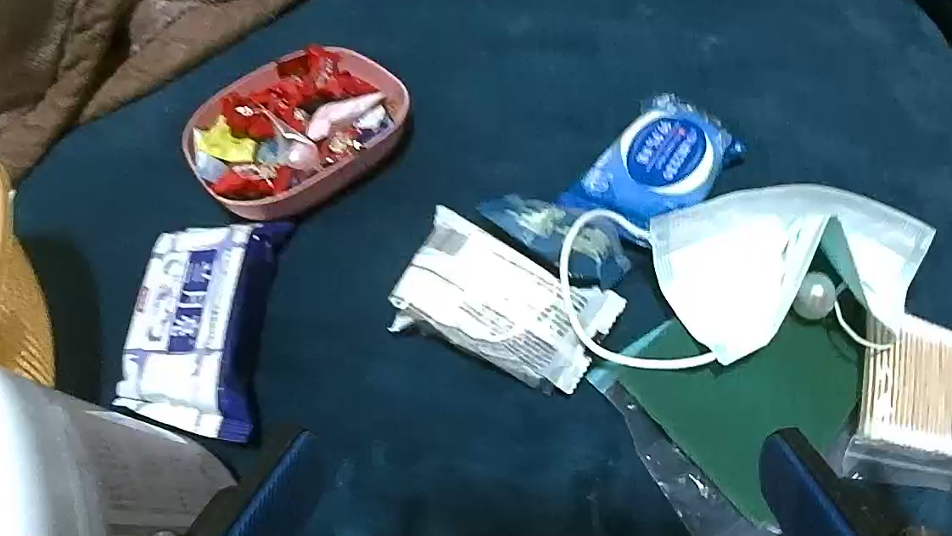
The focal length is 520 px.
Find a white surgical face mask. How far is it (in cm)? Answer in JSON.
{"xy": [770, 269], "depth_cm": 23.8}
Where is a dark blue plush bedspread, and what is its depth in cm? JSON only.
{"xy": [635, 14], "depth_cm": 41.0}
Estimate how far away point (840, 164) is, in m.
0.333
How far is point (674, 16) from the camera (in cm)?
41.4
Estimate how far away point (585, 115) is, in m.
0.334
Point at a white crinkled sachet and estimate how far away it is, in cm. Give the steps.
Position in the image: (499, 312)
Edges: (411, 260), (585, 348)
Size in pixels = sqrt((585 - 411)^2 + (348 - 260)^2) = 195 px
Real size ≈ 8.9 cm
Depth = focal length * real size / size in pixels = 520 * 8.9 / 195 = 23.7 cm
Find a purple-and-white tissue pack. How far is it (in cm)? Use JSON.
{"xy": [198, 329], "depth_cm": 21.3}
